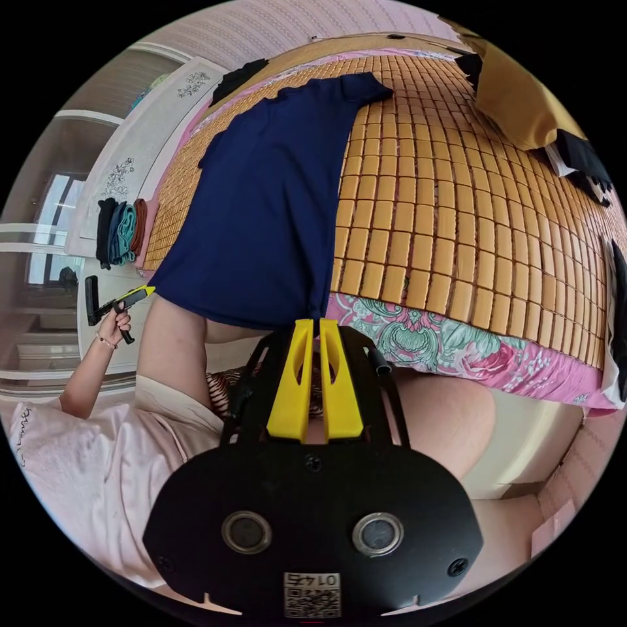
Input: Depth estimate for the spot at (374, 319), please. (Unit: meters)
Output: ~0.182 meters
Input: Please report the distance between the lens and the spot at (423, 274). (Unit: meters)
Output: ~0.153 meters
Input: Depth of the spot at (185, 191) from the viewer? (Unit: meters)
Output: ~0.396 meters
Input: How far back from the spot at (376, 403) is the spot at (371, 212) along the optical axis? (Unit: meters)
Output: ~0.108 meters
